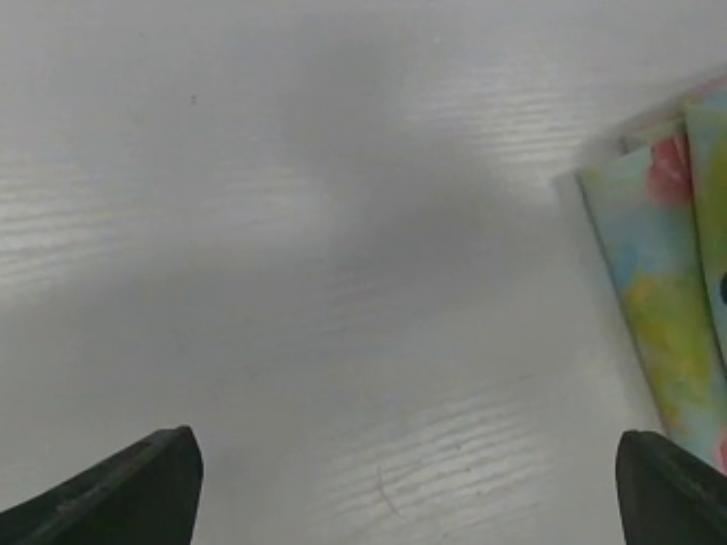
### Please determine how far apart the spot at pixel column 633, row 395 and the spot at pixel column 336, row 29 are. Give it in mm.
161 mm

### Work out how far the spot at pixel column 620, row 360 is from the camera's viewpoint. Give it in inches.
11.8 in

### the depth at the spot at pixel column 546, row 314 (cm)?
29.0 cm

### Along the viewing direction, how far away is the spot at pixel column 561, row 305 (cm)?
29.2 cm

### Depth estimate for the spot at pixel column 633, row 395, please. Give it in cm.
30.1 cm

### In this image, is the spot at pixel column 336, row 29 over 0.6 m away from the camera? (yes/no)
No

